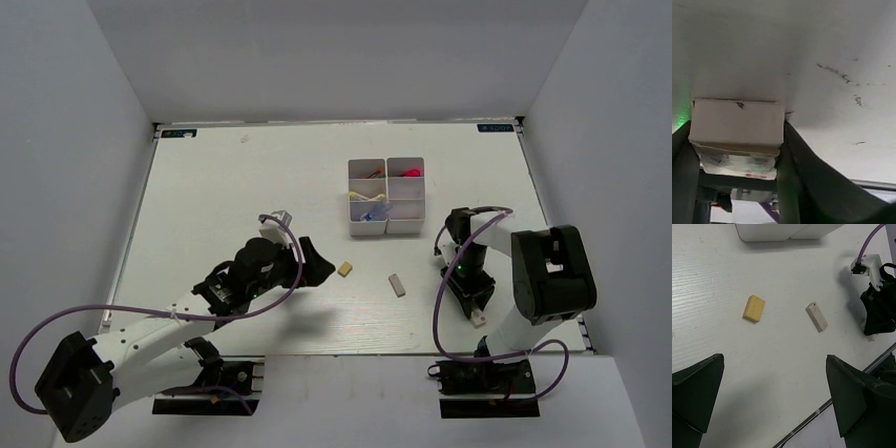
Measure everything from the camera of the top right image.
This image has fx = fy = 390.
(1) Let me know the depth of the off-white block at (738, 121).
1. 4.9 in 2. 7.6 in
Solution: 1. 4.9 in
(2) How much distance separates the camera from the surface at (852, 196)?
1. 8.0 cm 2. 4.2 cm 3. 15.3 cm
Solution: 1. 8.0 cm
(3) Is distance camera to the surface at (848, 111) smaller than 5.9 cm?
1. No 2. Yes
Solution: 1. No
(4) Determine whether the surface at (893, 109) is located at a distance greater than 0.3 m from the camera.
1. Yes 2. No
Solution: 2. No
